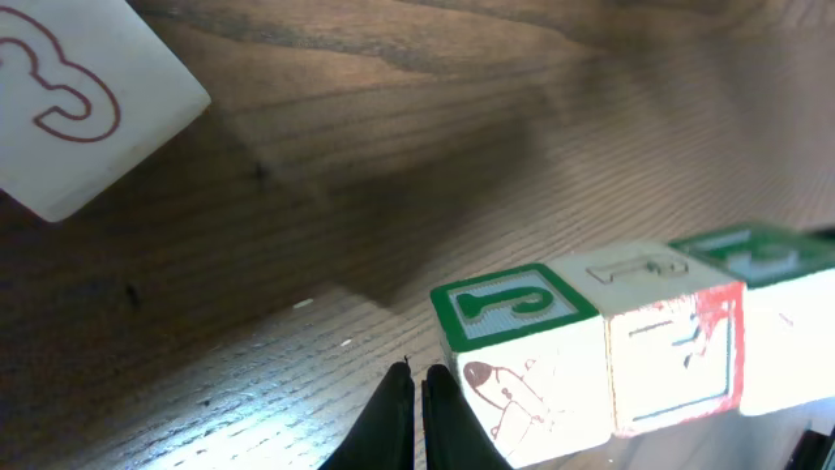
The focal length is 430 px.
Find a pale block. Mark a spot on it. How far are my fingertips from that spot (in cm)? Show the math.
Where the fingertips would meet: at (416, 386), depth: about 9.5 cm
Pale block: at (523, 341), depth: about 7.8 cm
Forward = object depth - fingertip depth = 7.8 - 9.5 = -1.7 cm
Right of the fingertips: about 2.0 cm
Down from the fingertips: about -1.4 cm
Total distance = sqrt(forward^2 + right^2 + down^2) = sqrt((-1.7)^2 + 2.0^2 + (-1.4)^2) = 3.0 cm
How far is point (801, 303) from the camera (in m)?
0.09
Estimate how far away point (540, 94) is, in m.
0.16
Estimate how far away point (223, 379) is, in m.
0.10
